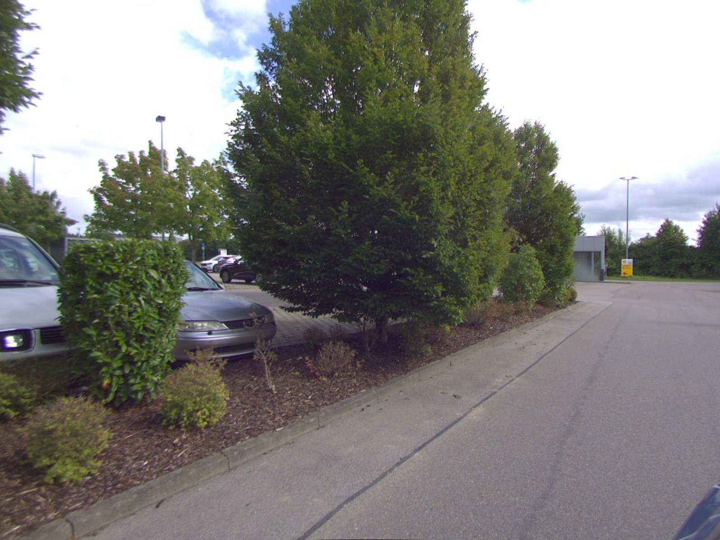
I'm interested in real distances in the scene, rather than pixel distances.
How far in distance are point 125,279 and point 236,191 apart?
288cm

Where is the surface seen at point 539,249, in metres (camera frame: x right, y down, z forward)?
(5.42, -0.61, 13.34)

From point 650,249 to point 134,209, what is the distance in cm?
5962

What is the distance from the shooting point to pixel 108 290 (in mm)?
3576

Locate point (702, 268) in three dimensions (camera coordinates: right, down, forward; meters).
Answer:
(41.86, -0.17, 53.79)

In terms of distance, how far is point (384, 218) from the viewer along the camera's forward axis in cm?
510

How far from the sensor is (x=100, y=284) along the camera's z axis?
3675 millimetres

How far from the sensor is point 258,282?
21.8 ft

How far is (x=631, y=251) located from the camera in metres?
59.1

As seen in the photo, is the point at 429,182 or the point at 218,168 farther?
the point at 218,168

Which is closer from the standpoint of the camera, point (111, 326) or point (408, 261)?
point (111, 326)

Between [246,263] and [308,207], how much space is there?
65.8 inches

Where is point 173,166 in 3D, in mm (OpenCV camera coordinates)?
(-8817, -4725, 21281)

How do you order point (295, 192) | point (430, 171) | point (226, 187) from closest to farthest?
point (430, 171) < point (295, 192) < point (226, 187)

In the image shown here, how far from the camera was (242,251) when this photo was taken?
237 inches

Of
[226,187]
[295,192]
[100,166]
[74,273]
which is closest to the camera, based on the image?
[74,273]

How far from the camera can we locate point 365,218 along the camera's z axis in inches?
206

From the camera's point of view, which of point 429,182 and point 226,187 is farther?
point 226,187

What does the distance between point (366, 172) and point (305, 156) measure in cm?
73

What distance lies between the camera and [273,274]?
18.4 ft

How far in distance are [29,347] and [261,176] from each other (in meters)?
2.86

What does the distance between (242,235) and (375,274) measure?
1777mm

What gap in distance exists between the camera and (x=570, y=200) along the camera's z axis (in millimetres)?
13567
